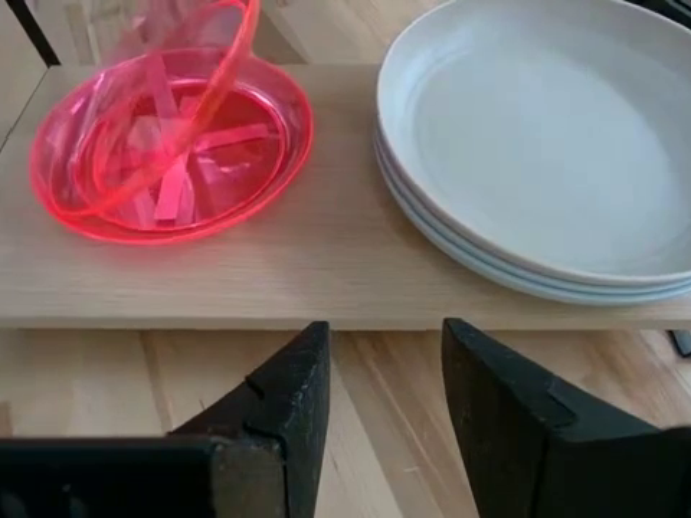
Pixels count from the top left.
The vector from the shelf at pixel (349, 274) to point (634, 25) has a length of 22.9 cm.
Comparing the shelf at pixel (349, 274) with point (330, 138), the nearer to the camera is the shelf at pixel (349, 274).
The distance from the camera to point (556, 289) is 19.5 cm.
